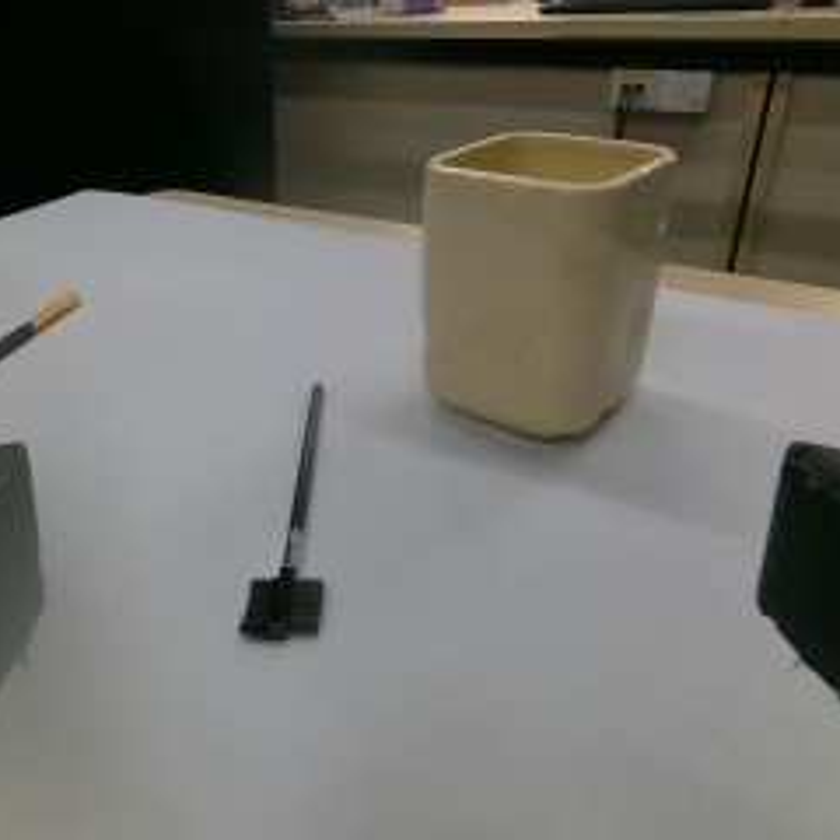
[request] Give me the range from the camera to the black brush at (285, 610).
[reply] 245 millimeters.
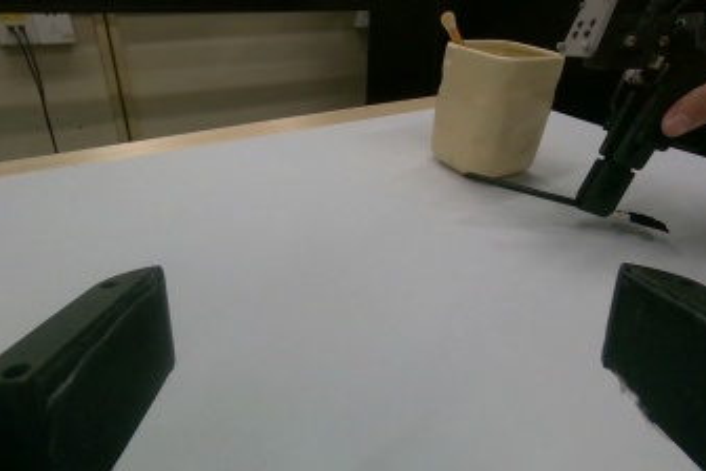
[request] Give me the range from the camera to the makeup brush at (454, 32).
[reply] 400 millimeters.
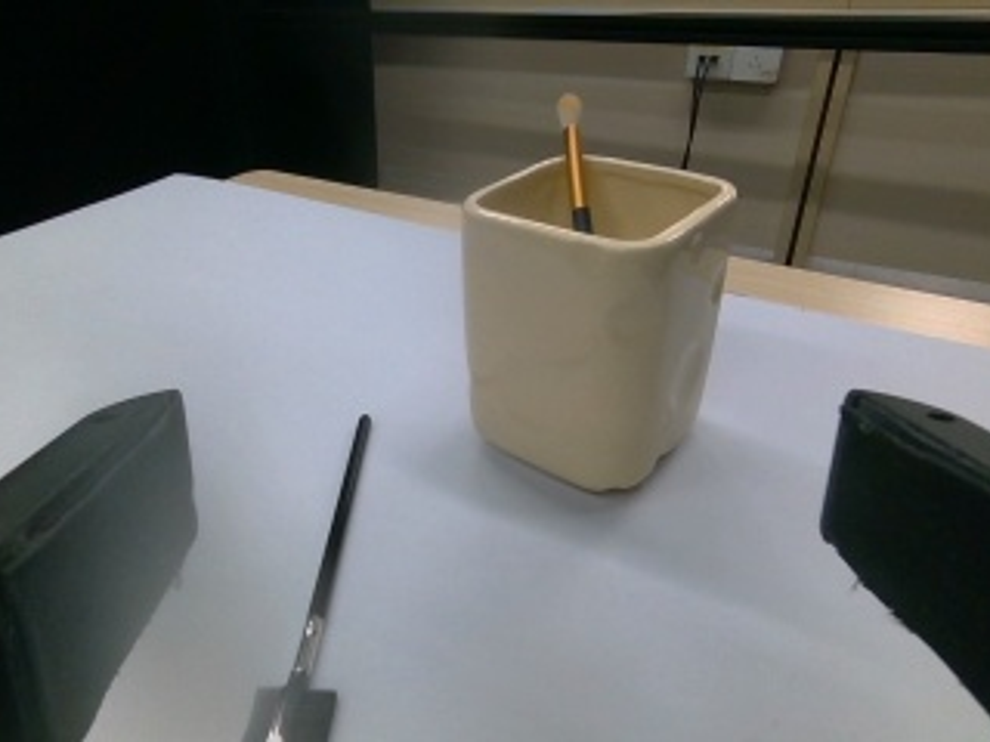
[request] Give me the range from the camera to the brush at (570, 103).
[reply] 281 millimeters.
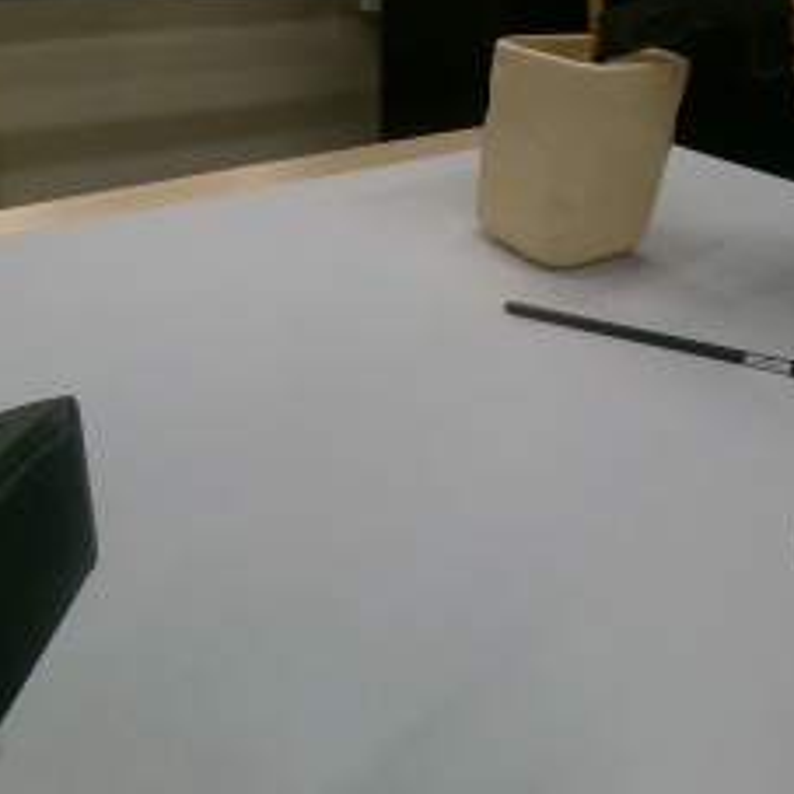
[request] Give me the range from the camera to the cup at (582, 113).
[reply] 373 millimeters.
